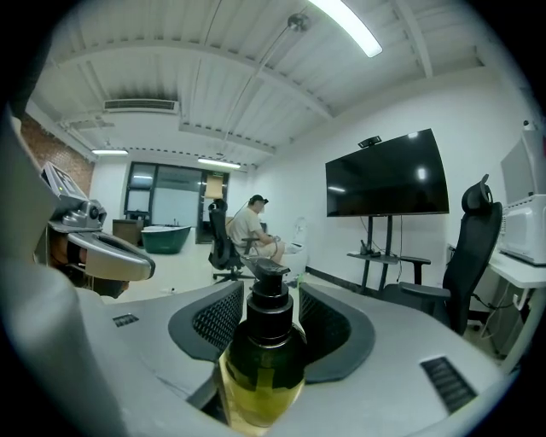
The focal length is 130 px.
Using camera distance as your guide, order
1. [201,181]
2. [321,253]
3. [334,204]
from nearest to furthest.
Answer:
[334,204], [321,253], [201,181]

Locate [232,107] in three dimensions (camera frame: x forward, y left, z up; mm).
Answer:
(2310, 814, 2668)

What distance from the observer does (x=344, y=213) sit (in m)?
1.657

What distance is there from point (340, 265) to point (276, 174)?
3272 millimetres

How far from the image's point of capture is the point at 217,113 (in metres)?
2.482

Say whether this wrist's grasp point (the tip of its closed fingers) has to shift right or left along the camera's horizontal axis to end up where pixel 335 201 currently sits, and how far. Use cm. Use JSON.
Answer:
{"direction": "right", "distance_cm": 101.9}

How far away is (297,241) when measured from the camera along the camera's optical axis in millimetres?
3061

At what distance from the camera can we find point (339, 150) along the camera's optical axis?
2.192 meters

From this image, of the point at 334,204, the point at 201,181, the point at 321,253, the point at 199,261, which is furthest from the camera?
the point at 201,181

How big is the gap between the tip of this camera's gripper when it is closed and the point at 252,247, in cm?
189.5

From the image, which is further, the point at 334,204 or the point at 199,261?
the point at 199,261

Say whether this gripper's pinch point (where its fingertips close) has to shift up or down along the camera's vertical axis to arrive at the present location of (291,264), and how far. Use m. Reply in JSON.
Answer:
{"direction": "down", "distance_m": 0.783}

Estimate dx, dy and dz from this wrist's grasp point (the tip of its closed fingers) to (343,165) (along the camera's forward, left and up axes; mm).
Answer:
(1532, -1116, 904)

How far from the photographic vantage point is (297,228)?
10.154 ft

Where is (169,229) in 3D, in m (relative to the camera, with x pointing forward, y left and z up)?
(3.174, 2.835, -0.176)

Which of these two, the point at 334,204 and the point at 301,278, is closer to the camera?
the point at 334,204

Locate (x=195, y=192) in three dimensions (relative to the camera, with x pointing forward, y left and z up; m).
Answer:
(4.905, 3.020, 1.282)

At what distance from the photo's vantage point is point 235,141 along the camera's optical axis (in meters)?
3.490

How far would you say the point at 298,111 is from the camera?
2418 millimetres

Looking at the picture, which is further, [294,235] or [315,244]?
[294,235]

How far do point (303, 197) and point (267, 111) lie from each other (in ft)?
7.480

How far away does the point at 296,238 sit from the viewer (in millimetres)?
3085

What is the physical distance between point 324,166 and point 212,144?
3.618m

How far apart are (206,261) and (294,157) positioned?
3687 millimetres

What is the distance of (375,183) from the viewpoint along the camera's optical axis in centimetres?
125.9

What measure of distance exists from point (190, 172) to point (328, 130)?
16.921 ft

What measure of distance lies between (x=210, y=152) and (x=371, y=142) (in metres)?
4.809
